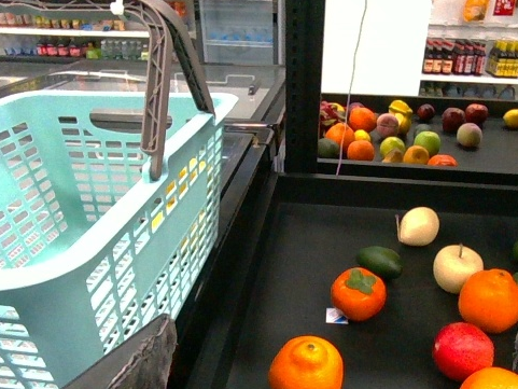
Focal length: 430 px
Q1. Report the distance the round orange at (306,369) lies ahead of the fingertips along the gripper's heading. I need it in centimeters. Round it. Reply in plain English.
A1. Close to 28 cm.

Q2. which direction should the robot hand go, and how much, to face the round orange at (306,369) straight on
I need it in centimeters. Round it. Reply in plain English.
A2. 1 cm left and 31 cm down.

